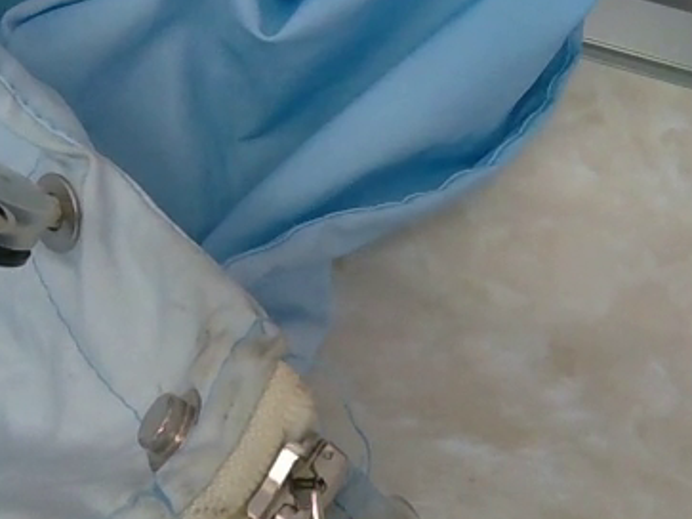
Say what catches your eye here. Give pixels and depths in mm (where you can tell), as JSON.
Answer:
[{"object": "metal slider", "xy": [294, 487], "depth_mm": 83}, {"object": "table", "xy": [670, 332], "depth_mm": 233}, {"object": "jacket", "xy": [191, 8]}]

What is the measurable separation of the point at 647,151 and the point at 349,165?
0.10 meters

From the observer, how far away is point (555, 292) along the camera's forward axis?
0.23 m

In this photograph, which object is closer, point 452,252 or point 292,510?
point 292,510

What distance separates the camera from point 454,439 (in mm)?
224

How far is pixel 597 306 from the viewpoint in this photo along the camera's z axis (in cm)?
23.3

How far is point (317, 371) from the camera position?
0.735ft

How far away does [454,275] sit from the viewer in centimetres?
23.2

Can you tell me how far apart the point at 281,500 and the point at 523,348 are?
6.27 inches

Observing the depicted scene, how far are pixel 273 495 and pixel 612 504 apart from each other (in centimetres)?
17.2

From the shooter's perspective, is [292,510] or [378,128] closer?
[292,510]

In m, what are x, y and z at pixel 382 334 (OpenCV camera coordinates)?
(0.011, 0.023, 0.228)

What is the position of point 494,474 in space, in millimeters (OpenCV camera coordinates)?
(44, 64, 223)

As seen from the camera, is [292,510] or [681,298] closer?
[292,510]

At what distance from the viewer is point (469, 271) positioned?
23.3 centimetres

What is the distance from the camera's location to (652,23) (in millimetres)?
258

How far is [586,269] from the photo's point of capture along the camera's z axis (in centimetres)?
23.5
